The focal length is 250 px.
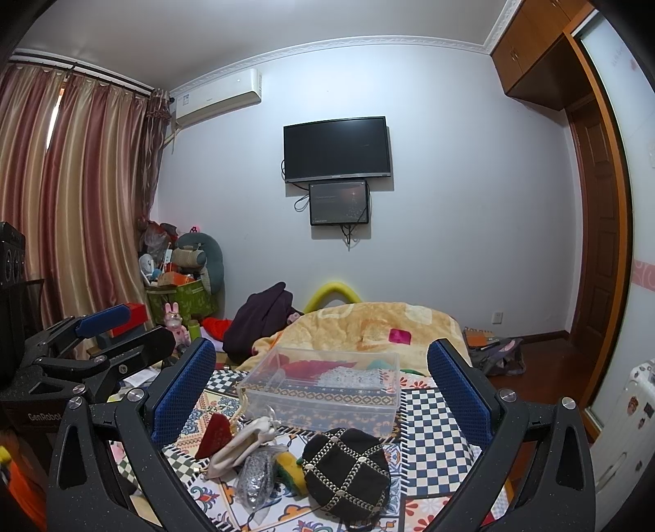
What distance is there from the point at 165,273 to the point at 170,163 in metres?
1.15

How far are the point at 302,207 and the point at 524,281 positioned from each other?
1823 mm

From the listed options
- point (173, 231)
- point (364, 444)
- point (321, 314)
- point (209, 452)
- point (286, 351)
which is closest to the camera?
point (364, 444)

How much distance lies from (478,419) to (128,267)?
2.12m

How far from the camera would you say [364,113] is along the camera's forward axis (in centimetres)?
155.6

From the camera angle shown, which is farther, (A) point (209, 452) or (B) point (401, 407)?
(B) point (401, 407)

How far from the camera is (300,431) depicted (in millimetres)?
358

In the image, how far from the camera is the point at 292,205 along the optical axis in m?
1.79

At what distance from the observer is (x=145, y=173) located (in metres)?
1.76

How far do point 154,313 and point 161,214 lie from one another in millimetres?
986

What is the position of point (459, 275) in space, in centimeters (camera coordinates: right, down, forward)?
(99.5, 2.9, 162.1)

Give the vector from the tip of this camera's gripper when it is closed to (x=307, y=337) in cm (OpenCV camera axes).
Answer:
(-5.1, 22.2, 84.5)

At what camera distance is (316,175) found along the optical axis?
5.380ft

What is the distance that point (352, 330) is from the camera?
3.156ft

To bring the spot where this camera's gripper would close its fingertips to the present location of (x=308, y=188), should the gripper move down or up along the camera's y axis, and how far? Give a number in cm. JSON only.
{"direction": "up", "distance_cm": 61.4}

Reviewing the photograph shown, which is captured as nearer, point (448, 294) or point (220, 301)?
point (448, 294)

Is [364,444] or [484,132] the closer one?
[364,444]

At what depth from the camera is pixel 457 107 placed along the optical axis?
138.7 cm

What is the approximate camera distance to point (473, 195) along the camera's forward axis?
149.7 cm

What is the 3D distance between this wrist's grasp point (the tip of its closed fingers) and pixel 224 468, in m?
0.28

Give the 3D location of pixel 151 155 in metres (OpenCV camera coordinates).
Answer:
(-1.554, -1.071, 1.778)

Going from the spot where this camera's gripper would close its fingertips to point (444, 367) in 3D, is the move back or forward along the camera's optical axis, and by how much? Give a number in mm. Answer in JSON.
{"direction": "back", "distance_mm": 39}

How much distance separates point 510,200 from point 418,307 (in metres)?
1.27

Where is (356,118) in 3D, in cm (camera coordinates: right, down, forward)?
(25.0, -105.1, 150.6)

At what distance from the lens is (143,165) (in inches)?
67.52

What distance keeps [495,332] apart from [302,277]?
1.61 meters

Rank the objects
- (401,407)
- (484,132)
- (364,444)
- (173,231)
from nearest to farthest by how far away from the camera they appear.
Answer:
(364,444) < (401,407) < (484,132) < (173,231)
